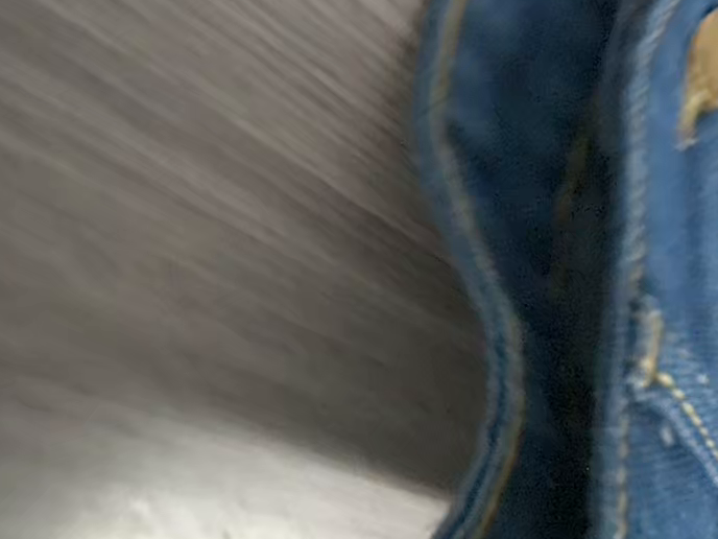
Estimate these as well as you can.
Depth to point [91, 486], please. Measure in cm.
11.1 centimetres
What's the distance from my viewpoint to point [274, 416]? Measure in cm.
12.2 centimetres
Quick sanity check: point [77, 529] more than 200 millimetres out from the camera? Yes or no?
No
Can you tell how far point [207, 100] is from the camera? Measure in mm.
110 millimetres
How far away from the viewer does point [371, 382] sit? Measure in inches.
5.1 inches
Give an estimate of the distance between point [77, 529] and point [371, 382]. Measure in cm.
4.9 centimetres
